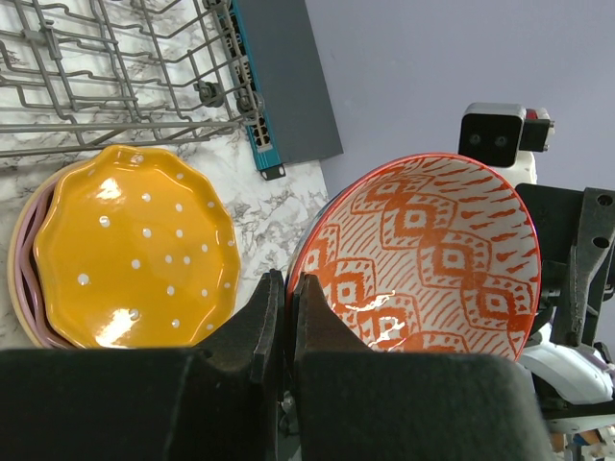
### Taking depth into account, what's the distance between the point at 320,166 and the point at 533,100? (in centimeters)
42

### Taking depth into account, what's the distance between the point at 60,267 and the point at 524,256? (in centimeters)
29

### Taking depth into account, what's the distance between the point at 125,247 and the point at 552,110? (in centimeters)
72

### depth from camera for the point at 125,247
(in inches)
12

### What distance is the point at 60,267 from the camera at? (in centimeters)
26

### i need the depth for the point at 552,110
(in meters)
0.66

